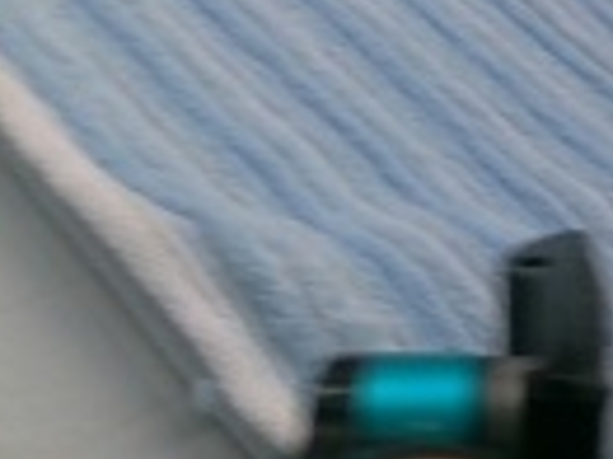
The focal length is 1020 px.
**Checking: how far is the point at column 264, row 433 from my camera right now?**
around 13.2cm

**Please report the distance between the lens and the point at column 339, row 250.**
around 15.9cm

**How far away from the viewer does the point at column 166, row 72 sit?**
around 18.6cm

